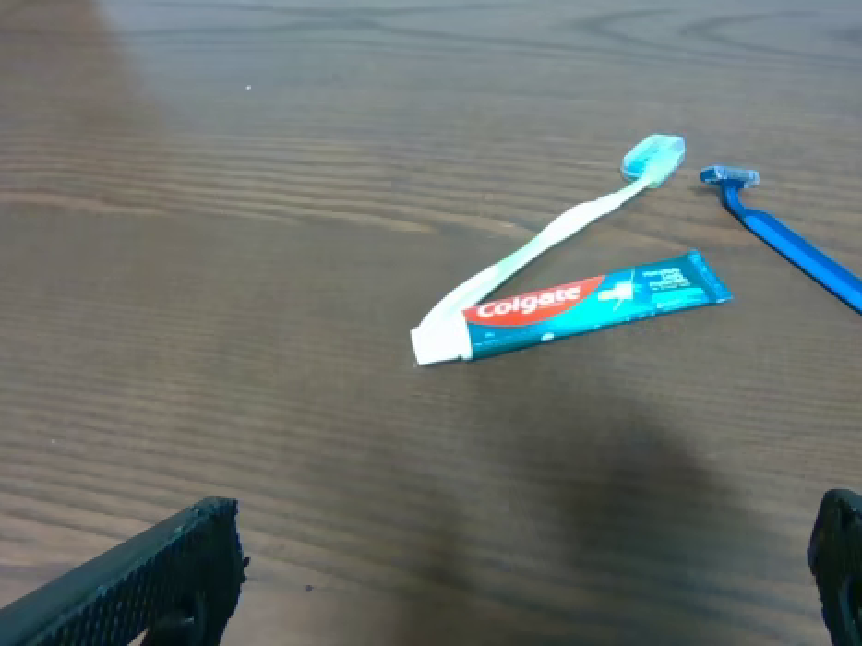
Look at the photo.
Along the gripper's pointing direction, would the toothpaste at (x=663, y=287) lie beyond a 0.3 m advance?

no

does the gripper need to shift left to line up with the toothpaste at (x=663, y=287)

no

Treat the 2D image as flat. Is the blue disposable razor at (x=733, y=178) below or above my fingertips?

above

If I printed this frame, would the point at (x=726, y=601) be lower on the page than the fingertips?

yes

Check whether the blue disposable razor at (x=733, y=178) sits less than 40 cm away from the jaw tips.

yes

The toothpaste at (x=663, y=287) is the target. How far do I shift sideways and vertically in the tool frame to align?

right: 0.069 m, then down: 0.038 m

